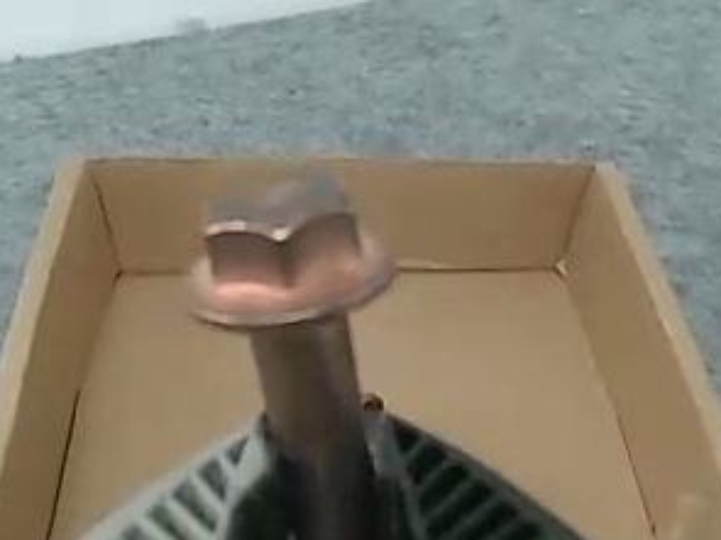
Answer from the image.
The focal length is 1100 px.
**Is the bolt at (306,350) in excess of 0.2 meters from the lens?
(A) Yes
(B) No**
(B)

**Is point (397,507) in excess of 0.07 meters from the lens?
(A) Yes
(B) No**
(A)

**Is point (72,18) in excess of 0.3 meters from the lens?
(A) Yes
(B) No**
(A)

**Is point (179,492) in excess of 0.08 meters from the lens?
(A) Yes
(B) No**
(A)

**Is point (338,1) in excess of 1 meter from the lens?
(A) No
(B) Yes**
(A)

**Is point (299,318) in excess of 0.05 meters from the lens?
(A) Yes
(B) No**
(A)

